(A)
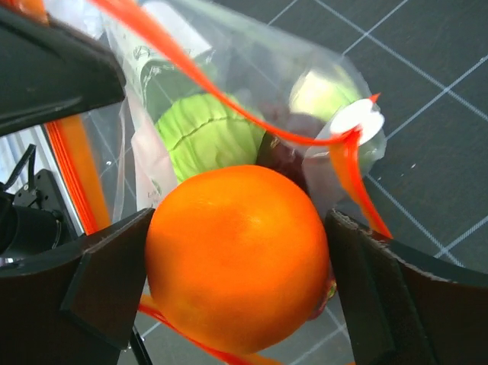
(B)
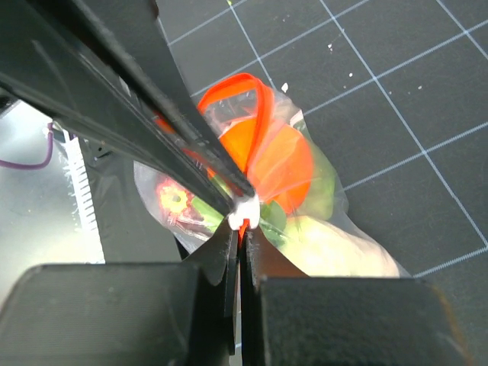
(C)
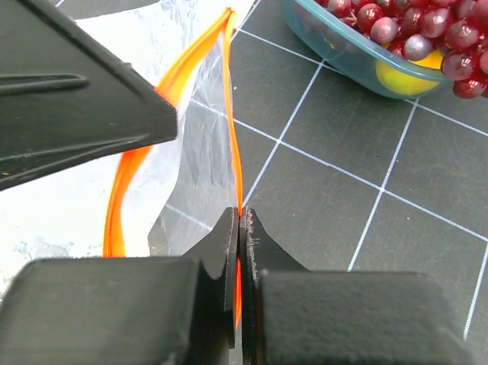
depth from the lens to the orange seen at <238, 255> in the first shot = 10.9 cm
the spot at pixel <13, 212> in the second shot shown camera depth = 45.6 cm
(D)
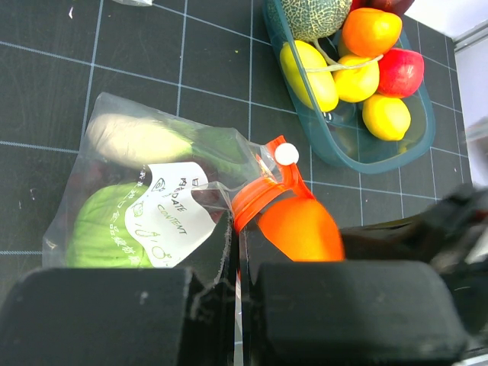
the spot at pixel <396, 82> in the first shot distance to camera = 29.6 cm
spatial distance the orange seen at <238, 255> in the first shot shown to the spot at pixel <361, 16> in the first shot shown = 33.3 cm
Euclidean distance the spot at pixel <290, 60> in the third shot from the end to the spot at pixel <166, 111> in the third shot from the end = 34.9 cm
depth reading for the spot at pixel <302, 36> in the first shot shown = 34.8 cm
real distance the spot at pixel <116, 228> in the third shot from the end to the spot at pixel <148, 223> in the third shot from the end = 4.8 cm
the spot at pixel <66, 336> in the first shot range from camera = 7.7 cm
